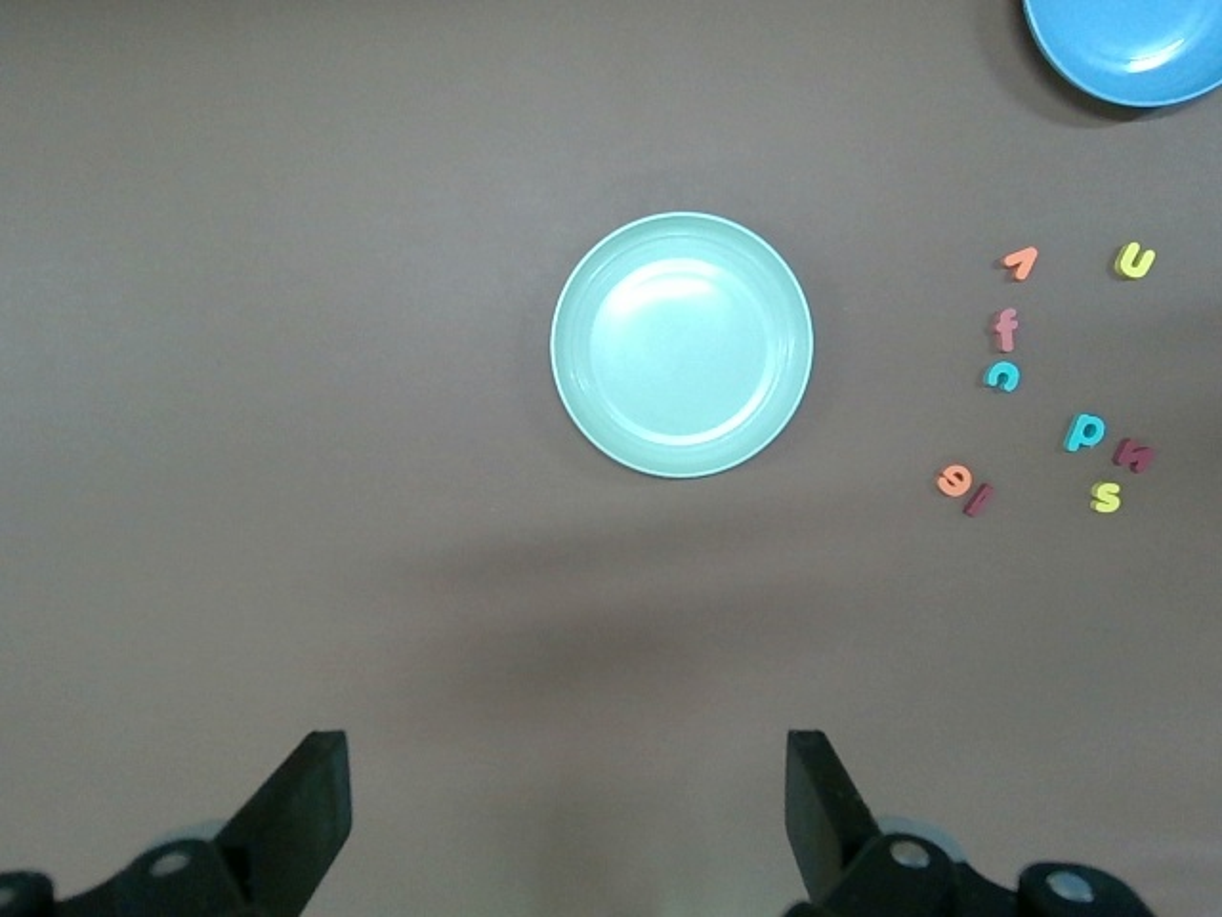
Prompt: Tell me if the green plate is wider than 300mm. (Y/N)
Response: N

